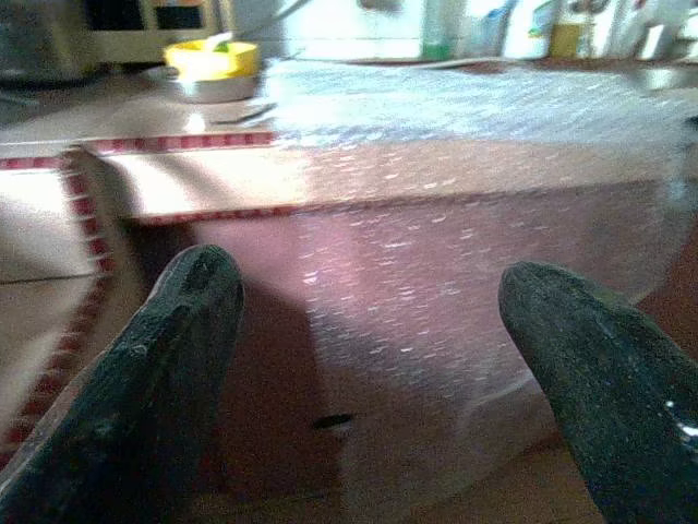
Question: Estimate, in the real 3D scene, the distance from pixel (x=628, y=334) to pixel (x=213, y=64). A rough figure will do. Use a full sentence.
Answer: The Euclidean distance from pixel (x=628, y=334) to pixel (x=213, y=64) measures 53 cm.

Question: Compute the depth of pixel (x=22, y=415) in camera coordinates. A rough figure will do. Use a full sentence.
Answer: The z-distance from the camera to pixel (x=22, y=415) is 27 cm.

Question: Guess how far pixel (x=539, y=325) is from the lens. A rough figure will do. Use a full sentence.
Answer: The camera is separated from pixel (x=539, y=325) by 9 cm.

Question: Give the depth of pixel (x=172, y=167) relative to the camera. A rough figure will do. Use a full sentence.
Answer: Measured from the camera, pixel (x=172, y=167) is 41 cm away.

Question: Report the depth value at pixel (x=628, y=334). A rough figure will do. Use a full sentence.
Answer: The camera depth at pixel (x=628, y=334) is 7 cm.

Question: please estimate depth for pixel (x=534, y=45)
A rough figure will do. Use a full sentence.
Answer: The camera is separated from pixel (x=534, y=45) by 90 cm.

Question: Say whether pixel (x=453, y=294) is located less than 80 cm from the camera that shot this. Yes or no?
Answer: yes

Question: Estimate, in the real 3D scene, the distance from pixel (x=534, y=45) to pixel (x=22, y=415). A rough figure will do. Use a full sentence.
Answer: distance from pixel (x=534, y=45) to pixel (x=22, y=415) is roughly 100 cm

